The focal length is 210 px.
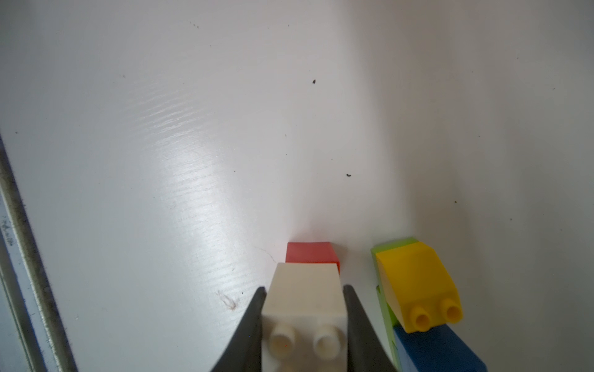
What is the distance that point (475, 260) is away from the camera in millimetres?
162

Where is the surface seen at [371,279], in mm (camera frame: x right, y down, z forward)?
(55, 67, 157)

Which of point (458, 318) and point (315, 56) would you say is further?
point (315, 56)

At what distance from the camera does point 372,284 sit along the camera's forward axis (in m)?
0.157

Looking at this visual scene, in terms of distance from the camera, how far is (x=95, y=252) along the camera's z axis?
5.75 inches

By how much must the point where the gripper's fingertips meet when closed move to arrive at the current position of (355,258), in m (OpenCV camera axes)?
(0.038, 0.001, 0.062)

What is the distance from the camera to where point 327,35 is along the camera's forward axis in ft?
0.504

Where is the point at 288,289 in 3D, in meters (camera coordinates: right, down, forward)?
(-0.004, 0.040, 0.085)

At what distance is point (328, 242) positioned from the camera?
15.3cm

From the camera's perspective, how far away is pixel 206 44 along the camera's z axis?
14.9 cm

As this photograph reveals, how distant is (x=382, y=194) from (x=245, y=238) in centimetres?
10.6

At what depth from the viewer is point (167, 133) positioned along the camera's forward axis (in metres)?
0.148

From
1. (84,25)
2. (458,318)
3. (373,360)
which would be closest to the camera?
(373,360)

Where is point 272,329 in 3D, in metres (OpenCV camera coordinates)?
(-0.009, 0.047, 0.072)

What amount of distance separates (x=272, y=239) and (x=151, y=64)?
14.4 cm

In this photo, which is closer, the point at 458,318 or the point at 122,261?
the point at 458,318

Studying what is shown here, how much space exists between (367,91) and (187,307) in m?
0.198

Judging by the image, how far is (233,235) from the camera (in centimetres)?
15.1

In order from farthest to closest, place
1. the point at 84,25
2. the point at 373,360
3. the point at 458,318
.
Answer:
1. the point at 84,25
2. the point at 458,318
3. the point at 373,360

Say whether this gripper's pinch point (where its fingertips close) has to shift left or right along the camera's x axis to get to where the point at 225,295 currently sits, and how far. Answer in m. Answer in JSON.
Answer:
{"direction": "left", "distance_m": 0.058}

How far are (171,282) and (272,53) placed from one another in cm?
17.1

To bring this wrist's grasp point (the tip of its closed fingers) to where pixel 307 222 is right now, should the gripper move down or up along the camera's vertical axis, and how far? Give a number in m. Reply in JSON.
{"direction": "up", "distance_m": 0.024}

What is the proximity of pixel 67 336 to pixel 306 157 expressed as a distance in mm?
205

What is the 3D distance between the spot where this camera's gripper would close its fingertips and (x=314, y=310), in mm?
23

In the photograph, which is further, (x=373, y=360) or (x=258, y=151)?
(x=258, y=151)

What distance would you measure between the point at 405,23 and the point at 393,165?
100 mm

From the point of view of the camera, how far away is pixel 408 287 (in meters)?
0.115
